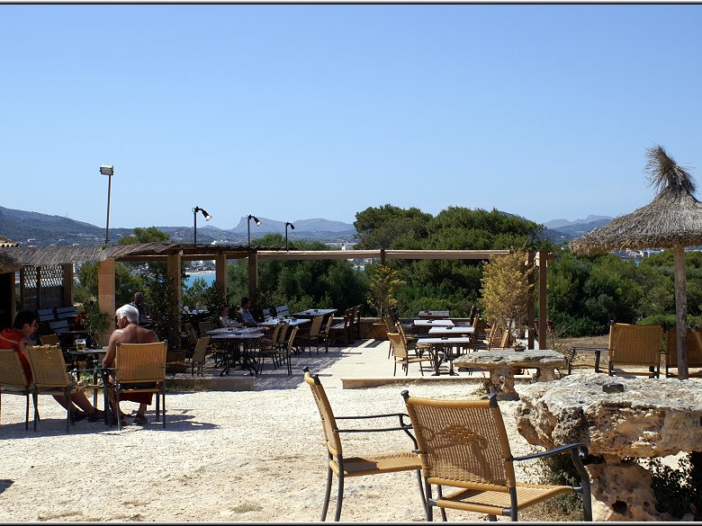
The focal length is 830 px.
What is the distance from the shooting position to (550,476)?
16.0 feet

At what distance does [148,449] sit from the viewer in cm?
671

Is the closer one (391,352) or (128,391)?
(128,391)

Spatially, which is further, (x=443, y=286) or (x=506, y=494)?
(x=443, y=286)

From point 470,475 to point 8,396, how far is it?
26.8 ft

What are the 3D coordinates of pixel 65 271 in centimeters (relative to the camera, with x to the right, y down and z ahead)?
(-602, 19, 1756)

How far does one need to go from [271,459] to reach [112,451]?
1422mm

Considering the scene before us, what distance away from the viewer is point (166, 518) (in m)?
4.64

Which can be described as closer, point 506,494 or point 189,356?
point 506,494

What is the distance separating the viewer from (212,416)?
8435 mm

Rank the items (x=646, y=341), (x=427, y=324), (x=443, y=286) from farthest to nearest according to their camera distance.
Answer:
(x=443, y=286) → (x=427, y=324) → (x=646, y=341)

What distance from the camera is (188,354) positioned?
1309cm

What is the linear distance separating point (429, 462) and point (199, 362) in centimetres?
867

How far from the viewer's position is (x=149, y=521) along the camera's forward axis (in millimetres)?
4608

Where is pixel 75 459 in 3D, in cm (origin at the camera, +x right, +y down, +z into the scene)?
(-211, 150, 638)

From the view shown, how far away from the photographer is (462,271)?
2836 centimetres

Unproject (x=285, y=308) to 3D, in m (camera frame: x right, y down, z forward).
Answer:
(-1.47, 1.04, 18.81)

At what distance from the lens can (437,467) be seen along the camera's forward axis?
3.80 meters

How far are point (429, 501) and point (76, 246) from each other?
951cm

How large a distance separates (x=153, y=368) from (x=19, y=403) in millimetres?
2741

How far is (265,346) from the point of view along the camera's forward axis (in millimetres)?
12677

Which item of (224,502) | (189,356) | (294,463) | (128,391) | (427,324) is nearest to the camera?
(224,502)

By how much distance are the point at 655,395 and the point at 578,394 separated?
15.6 inches
